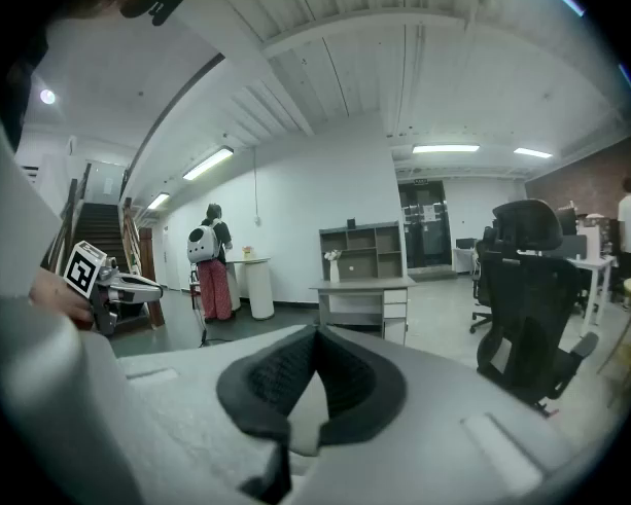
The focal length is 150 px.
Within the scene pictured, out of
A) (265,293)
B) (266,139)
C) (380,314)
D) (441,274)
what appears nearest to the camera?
(380,314)

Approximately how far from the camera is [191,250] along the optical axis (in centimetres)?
166.5

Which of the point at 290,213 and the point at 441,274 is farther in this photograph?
the point at 441,274

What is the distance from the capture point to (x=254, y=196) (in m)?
2.329

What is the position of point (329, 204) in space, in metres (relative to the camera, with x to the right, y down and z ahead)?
(0.184, -0.618, 1.916)

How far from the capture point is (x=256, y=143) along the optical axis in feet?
7.366

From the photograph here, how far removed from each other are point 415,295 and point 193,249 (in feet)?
12.497

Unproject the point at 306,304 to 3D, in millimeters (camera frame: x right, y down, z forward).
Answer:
(-131, 739, 2117)

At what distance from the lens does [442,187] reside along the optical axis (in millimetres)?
3465

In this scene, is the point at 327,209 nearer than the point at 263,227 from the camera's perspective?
Yes

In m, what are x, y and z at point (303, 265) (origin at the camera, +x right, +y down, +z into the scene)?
(-0.168, 0.183, 2.100)

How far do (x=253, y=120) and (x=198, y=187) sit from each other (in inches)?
87.62

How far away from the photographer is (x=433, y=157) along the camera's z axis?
256.2cm

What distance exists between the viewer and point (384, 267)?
1.723 metres

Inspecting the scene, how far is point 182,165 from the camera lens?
7.348 feet

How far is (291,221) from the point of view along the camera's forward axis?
83.39 inches

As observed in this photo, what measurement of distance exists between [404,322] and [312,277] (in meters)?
1.220

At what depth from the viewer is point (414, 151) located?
6.339 feet

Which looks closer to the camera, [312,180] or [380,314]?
[380,314]

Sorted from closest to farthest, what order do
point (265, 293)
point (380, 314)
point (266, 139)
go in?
point (380, 314), point (265, 293), point (266, 139)

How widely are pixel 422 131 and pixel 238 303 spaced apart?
13.892 feet

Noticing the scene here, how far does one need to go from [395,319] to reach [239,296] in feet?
7.213

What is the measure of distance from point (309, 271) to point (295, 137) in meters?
2.026
